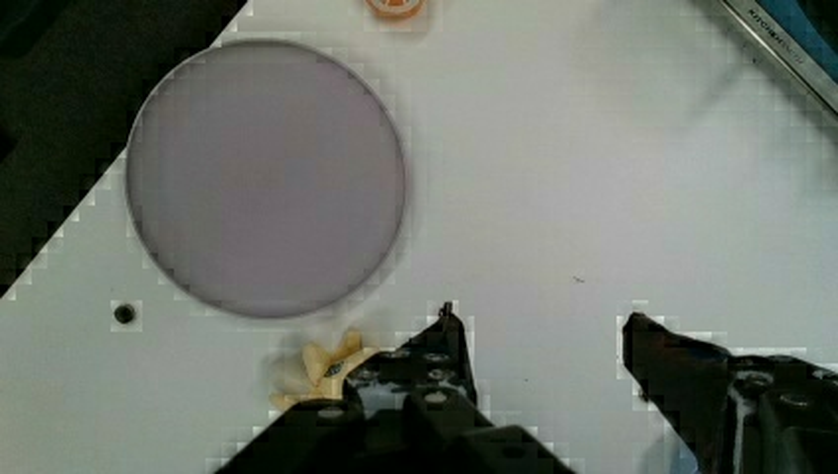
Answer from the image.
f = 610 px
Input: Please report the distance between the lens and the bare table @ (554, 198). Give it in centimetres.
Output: 51.9 centimetres
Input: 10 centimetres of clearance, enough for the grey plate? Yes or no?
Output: No
